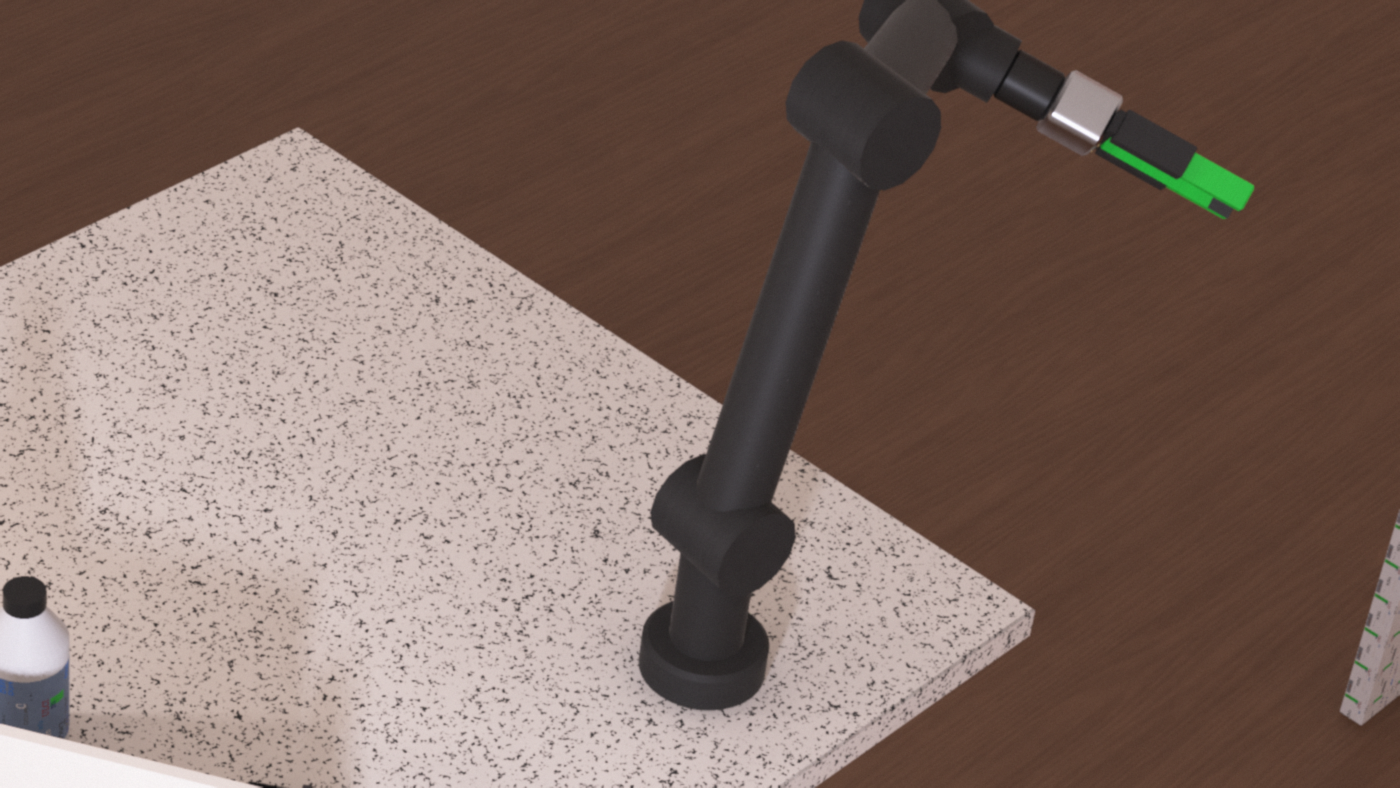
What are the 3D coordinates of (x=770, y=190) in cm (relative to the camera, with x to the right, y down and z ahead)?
(9.4, -27.2, 485.8)

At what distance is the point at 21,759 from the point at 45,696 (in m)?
0.104

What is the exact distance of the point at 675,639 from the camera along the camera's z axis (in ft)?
8.813

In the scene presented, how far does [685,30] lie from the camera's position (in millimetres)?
5148

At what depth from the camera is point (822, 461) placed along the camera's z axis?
441.4 centimetres

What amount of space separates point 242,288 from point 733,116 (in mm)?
2022

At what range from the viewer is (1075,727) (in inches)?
160.95

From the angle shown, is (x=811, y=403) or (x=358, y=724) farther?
(x=811, y=403)

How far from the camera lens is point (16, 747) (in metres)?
2.423

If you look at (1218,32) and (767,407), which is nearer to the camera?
(767,407)

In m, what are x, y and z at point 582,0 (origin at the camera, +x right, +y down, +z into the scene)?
(-0.167, -0.560, 5.180)

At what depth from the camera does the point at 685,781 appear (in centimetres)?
262.8

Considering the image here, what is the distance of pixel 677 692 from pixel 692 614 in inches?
2.48

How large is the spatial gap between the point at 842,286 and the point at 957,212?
2.363 metres

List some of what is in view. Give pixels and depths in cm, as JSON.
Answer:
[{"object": "bottle", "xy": [33, 661], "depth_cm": 250.4}]

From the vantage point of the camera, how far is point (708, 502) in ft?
8.539

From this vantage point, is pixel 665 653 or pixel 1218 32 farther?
pixel 1218 32

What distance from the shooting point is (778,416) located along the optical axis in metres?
2.561
